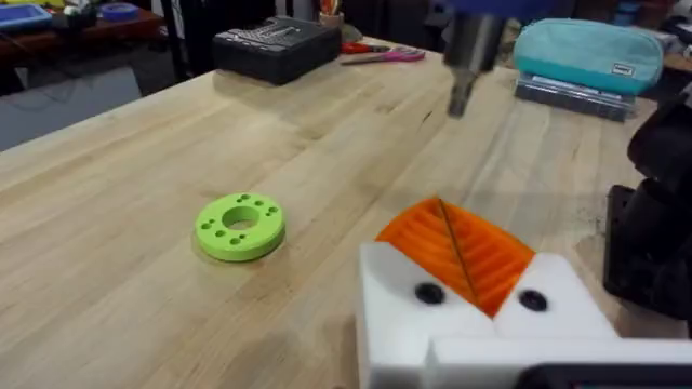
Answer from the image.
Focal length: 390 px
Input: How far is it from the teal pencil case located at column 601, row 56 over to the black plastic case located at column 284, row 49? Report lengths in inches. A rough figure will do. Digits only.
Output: 22
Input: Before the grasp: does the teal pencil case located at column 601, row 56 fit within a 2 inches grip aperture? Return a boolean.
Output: false
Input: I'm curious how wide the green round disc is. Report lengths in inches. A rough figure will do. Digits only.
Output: 3
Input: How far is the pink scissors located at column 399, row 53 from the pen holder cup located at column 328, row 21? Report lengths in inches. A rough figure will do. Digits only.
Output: 7
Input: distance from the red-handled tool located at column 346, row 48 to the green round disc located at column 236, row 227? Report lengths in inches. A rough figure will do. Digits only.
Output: 24
